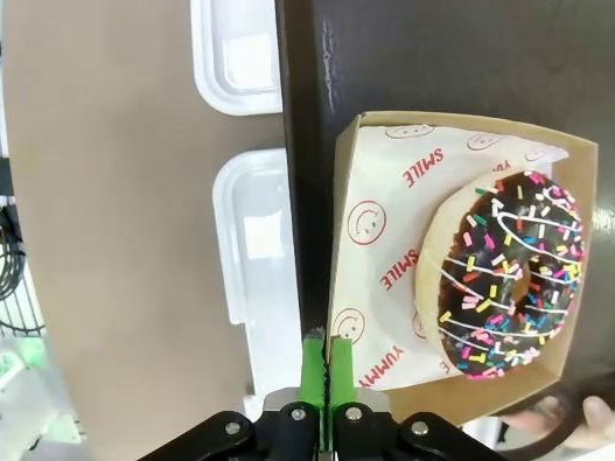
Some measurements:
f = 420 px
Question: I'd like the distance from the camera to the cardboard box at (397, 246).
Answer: From the viewpoint of this photo, the cardboard box at (397, 246) is 0.151 m away.

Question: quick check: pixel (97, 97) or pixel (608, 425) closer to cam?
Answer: Between pixel (97, 97) and pixel (608, 425), the one closer to the camera is pixel (608, 425).

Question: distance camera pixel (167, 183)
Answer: Measured from the camera, pixel (167, 183) is 0.428 m away.

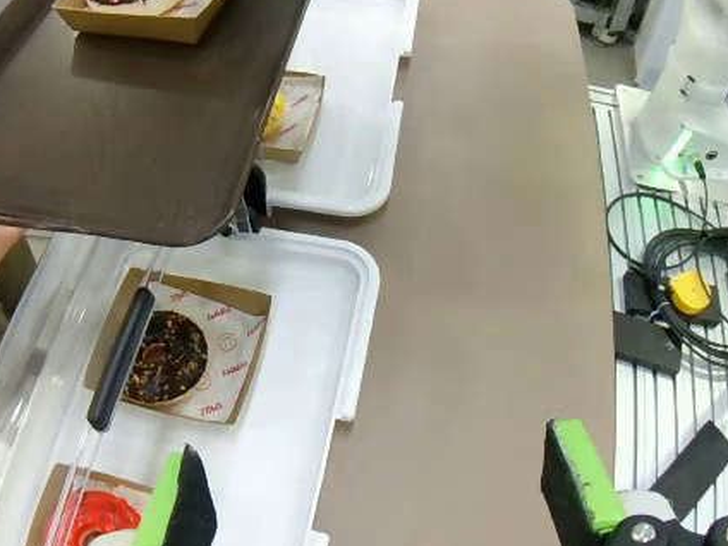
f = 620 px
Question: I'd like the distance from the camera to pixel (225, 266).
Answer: From the viewpoint of this photo, pixel (225, 266) is 0.607 m away.

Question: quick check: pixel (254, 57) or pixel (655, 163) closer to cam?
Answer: Between pixel (254, 57) and pixel (655, 163), the one closer to the camera is pixel (254, 57).

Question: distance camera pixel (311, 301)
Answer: Measured from the camera, pixel (311, 301) is 0.597 m away.

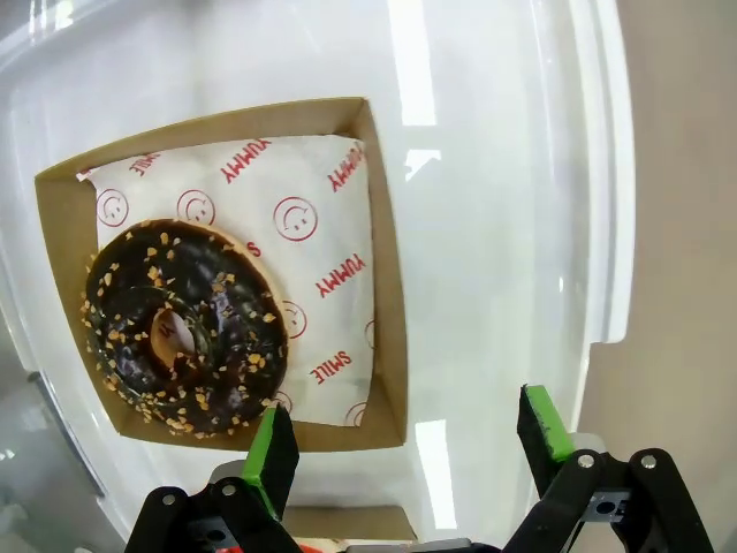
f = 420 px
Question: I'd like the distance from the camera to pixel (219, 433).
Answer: From the viewpoint of this photo, pixel (219, 433) is 0.164 m away.

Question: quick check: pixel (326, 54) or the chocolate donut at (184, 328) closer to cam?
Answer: Between pixel (326, 54) and the chocolate donut at (184, 328), the one closer to the camera is pixel (326, 54).

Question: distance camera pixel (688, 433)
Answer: Measured from the camera, pixel (688, 433) is 0.197 m away.

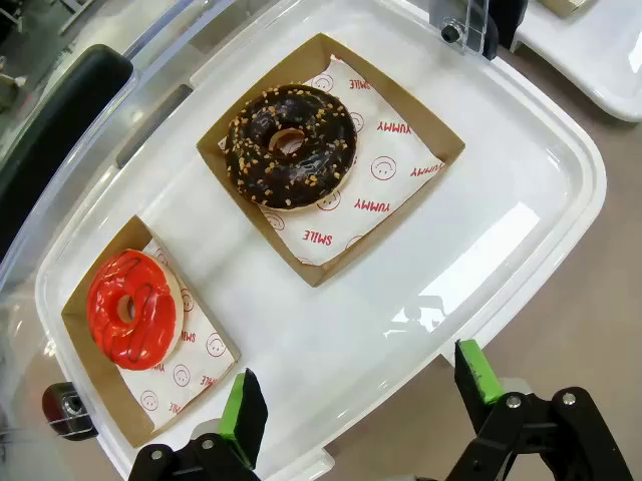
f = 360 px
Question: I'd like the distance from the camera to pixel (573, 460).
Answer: From the viewpoint of this photo, pixel (573, 460) is 0.065 m away.

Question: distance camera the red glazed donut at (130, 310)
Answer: Measured from the camera, the red glazed donut at (130, 310) is 0.254 m away.

